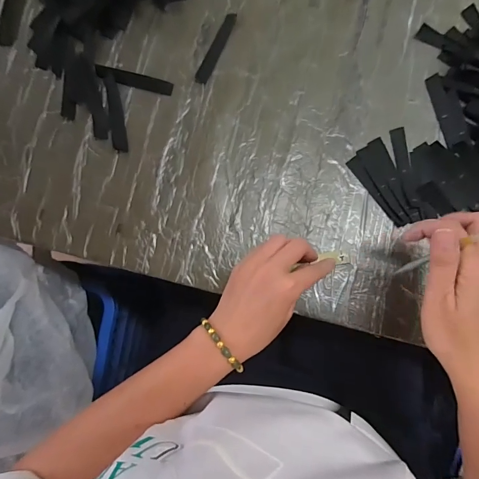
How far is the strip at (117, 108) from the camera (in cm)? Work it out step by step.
Endpoints: (110, 74), (121, 152)
Actual size ~ 9.1 cm
Size in pixels = sqrt((121 - 110)**2 + (152 - 74)**2) = 79 px
Focal length ~ 350 px
Distance = focal length * actual size / size in pixels = 350 * 9.1 / 79 = 40.3 cm
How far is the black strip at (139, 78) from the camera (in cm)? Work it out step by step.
Endpoints: (95, 70), (173, 89)
Actual size ~ 9.3 cm
Size in pixels = sqrt((173 - 95)**2 + (89 - 70)**2) = 80 px
Distance = focal length * actual size / size in pixels = 350 * 9.3 / 80 = 40.7 cm
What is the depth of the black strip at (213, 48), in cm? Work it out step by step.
Endpoints: (235, 13), (199, 83)
Actual size ~ 9.2 cm
Size in pixels = sqrt((235 - 199)**2 + (83 - 13)**2) = 79 px
Distance = focal length * actual size / size in pixels = 350 * 9.2 / 79 = 40.8 cm
